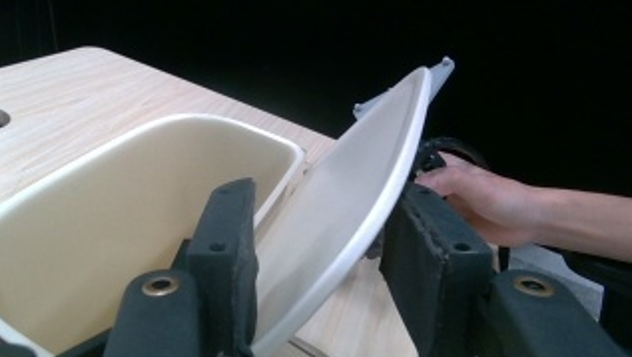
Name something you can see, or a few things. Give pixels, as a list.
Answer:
- white lid (343, 198)

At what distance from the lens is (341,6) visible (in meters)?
0.775

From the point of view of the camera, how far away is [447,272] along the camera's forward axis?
0.246 ft

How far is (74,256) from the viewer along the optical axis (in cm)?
17.2

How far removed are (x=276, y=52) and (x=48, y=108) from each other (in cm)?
50.2

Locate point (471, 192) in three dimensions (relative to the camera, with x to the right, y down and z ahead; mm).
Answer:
(117, 11, 339)

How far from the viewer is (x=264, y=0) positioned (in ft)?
2.746

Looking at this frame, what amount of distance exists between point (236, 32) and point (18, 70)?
0.473 m

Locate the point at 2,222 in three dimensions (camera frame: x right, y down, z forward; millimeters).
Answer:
(-104, 15, 133)

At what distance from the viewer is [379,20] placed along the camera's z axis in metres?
0.754

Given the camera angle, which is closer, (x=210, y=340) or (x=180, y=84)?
(x=210, y=340)

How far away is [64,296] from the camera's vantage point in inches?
6.67

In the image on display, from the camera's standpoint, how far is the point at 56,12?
1.125 metres

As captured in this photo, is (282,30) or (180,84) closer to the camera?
(180,84)

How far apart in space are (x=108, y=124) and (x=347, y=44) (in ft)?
1.574

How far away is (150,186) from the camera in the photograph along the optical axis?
212mm

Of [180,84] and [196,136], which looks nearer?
[196,136]

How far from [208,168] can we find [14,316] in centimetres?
11.9
